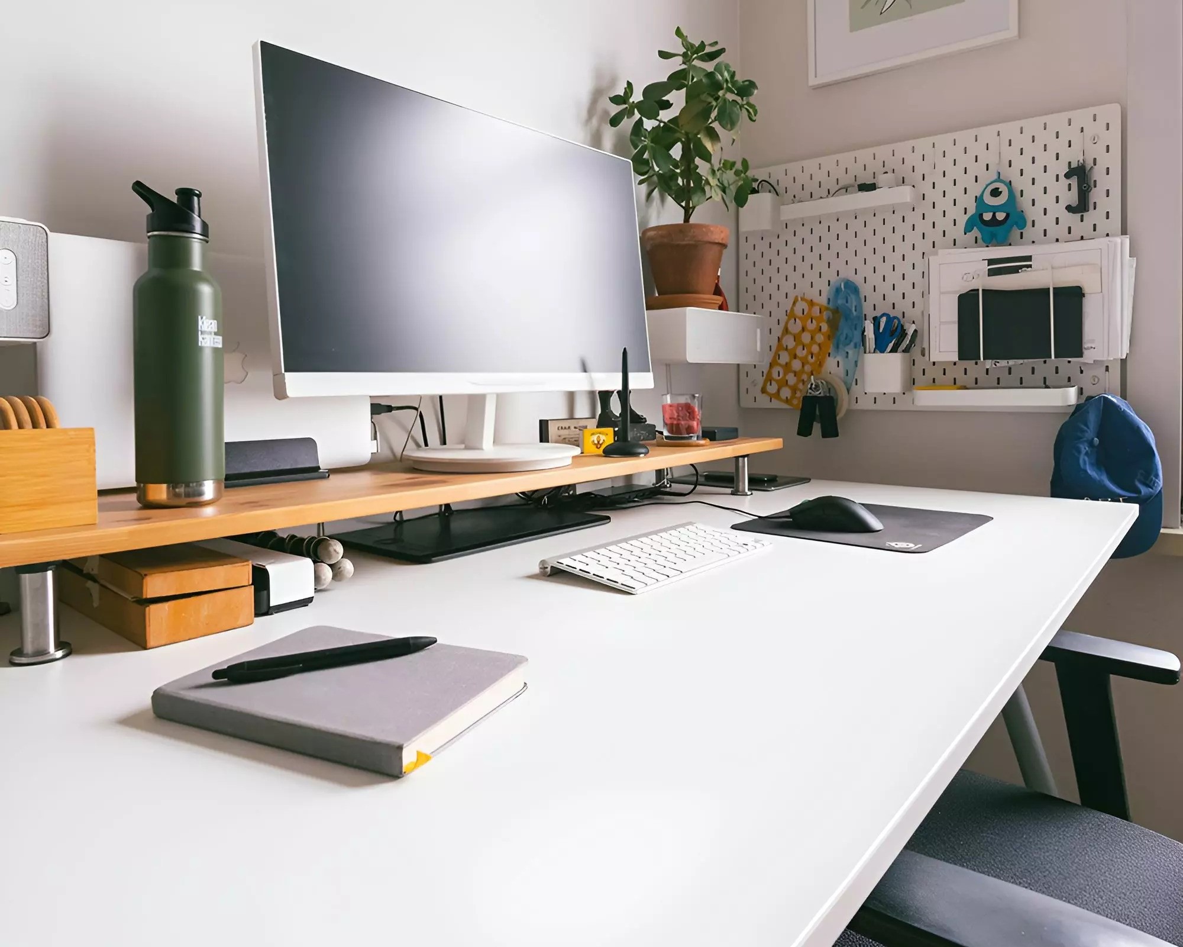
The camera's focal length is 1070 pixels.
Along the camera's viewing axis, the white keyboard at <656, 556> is 105.3 cm out.
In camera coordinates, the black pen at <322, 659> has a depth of 71.9 cm.
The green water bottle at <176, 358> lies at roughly 86.7 cm from the camera.
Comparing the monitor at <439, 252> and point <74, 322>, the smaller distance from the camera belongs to point <74, 322>.
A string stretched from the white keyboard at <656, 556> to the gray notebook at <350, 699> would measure 44.3 cm.
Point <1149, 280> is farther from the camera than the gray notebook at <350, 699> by 92.6 cm.
